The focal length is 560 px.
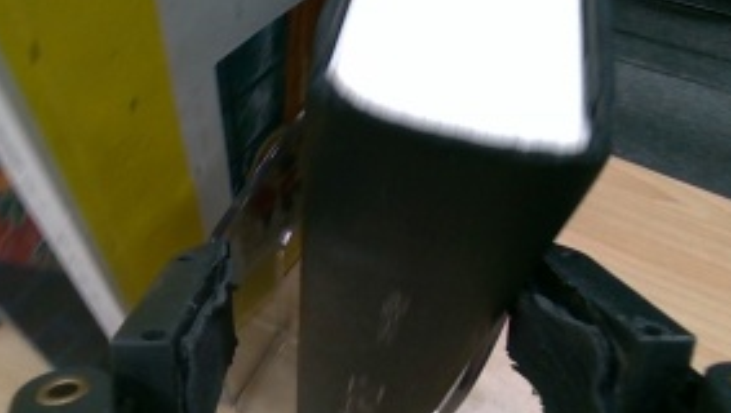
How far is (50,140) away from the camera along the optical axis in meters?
0.113

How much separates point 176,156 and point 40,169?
43 mm

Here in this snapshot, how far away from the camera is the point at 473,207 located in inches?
3.01

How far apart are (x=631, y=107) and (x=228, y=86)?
58.10 inches

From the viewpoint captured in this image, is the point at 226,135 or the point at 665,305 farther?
the point at 665,305

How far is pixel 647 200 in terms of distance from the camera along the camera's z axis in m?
0.355

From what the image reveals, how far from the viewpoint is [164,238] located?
166 mm

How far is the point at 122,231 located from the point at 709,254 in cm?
32.3

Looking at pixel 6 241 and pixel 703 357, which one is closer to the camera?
pixel 6 241

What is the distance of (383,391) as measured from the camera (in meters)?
0.109

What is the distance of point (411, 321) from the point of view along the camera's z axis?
3.27 inches

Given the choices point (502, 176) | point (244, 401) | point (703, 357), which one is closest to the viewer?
point (502, 176)

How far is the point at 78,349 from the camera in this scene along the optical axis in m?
0.221

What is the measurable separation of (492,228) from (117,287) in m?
0.125

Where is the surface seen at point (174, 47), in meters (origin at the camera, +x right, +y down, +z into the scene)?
(-0.046, -0.038, 0.134)

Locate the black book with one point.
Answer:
(442,251)

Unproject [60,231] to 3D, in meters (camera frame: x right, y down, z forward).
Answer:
(-0.077, 0.006, 0.136)

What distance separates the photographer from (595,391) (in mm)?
75
